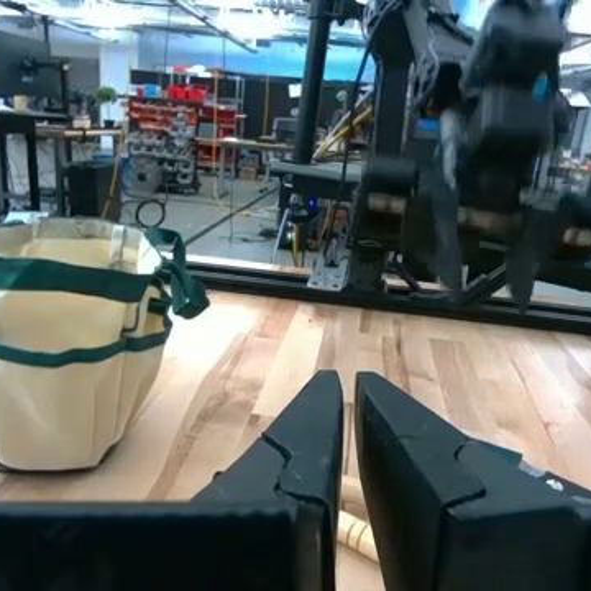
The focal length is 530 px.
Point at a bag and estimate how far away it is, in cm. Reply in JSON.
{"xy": [59, 297], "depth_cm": 32.2}
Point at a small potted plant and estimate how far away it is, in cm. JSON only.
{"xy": [107, 100], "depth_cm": 420.4}
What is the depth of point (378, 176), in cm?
38.1
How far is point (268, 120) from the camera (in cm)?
437.4
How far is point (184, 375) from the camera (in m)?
0.533
